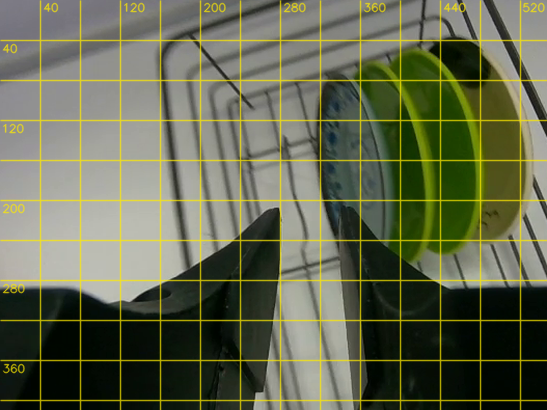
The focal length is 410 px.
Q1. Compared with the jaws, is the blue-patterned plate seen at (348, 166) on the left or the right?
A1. right

